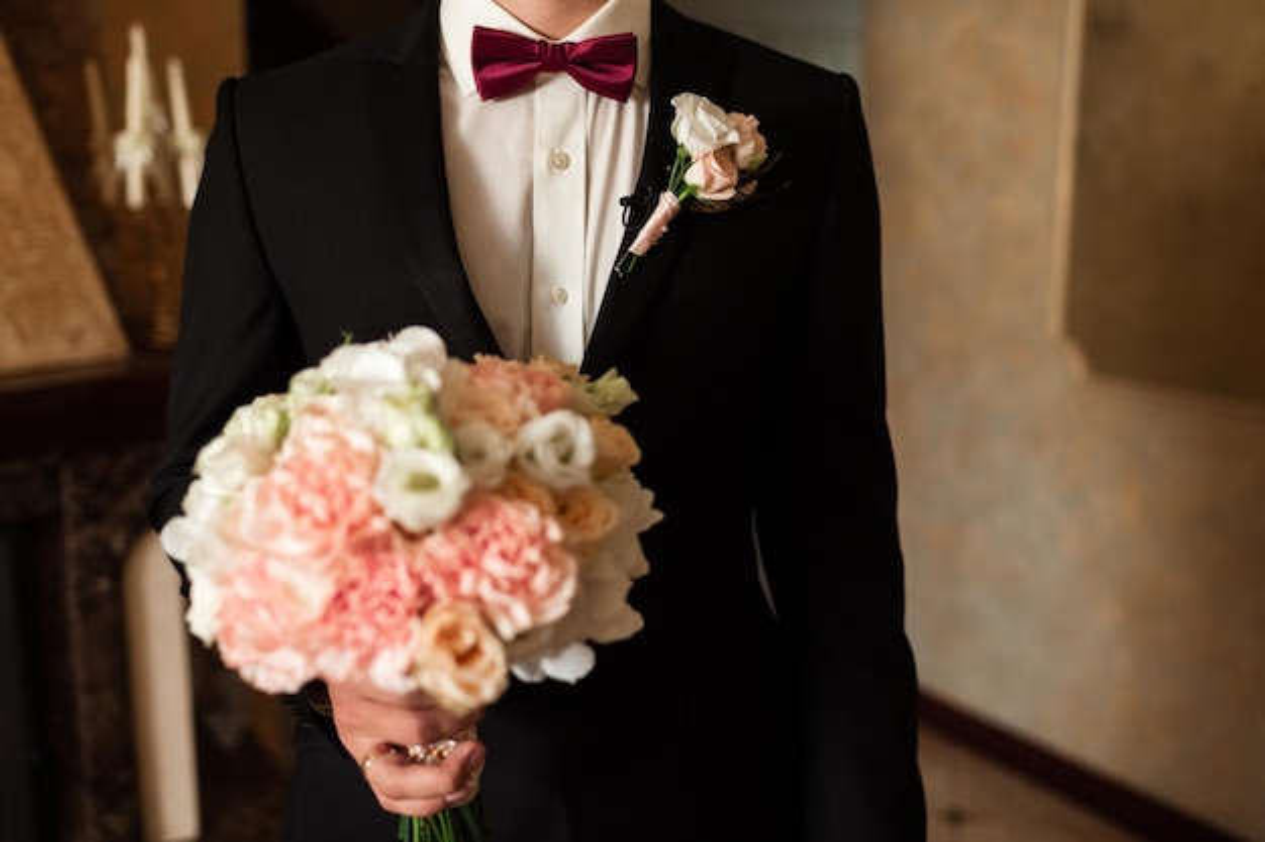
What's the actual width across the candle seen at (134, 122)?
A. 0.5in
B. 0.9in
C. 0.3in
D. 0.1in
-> B. 0.9in
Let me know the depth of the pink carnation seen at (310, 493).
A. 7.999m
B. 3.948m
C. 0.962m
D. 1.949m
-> C. 0.962m
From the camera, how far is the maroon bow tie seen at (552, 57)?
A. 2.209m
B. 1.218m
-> B. 1.218m
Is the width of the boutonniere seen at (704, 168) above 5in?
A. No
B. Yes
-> A. No
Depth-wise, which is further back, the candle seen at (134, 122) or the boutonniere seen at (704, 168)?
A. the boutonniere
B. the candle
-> B. the candle
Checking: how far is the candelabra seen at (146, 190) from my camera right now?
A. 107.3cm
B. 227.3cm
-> B. 227.3cm
